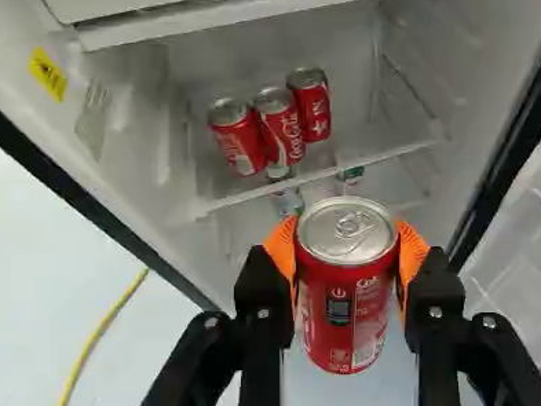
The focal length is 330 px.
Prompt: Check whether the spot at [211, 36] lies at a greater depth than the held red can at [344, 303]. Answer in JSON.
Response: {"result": true}

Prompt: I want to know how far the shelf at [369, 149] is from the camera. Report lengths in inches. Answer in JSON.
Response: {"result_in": 19.3}

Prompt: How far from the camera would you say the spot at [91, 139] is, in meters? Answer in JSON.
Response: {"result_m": 0.303}

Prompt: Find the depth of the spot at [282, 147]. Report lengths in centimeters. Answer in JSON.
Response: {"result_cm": 46.0}

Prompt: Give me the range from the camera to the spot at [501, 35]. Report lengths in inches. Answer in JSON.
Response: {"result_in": 11.3}

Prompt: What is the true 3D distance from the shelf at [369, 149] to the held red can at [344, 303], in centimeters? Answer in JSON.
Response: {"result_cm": 39.1}

